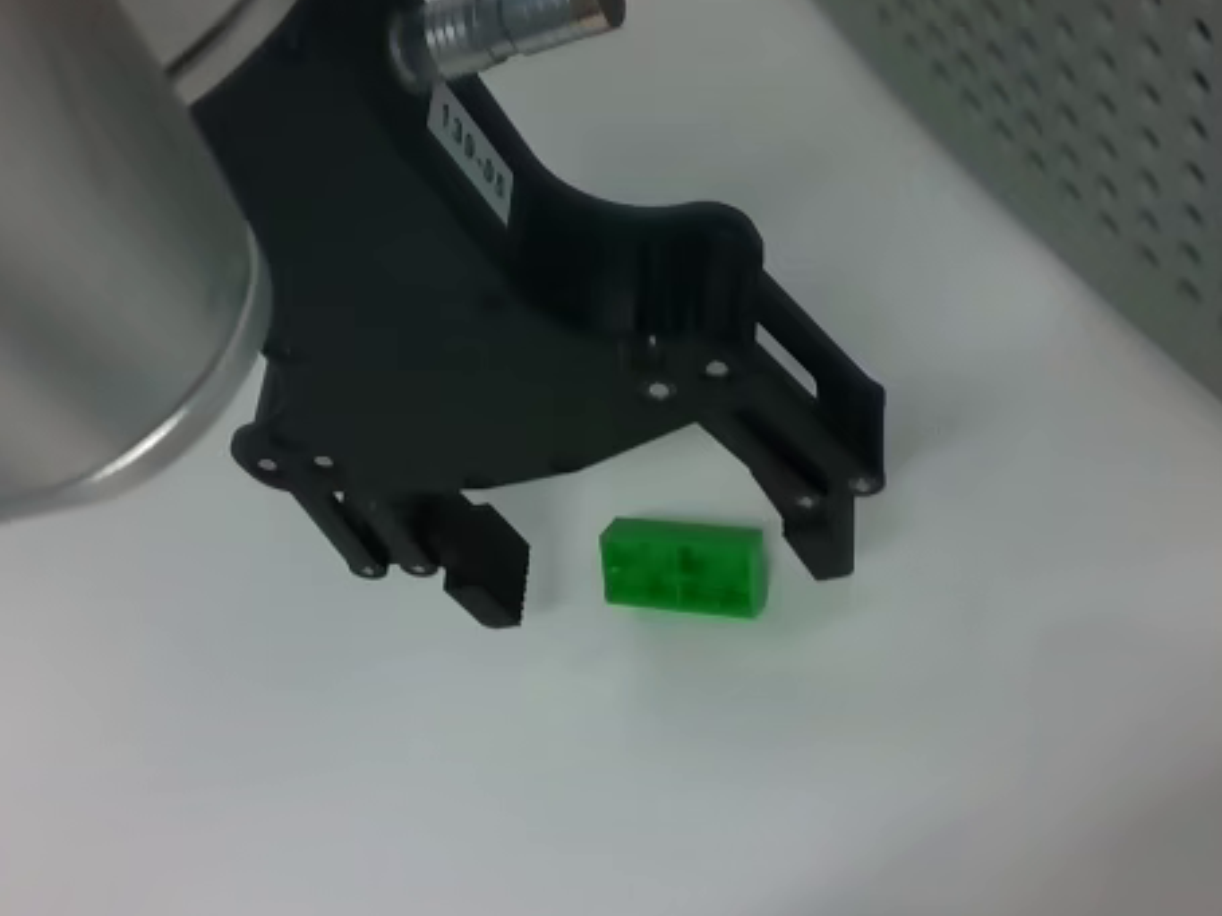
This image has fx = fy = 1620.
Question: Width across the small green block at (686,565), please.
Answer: 1.8 centimeters

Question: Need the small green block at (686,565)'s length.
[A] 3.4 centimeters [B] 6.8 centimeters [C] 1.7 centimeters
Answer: [A]

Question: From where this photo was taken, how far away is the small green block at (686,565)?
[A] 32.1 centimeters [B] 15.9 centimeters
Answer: [A]

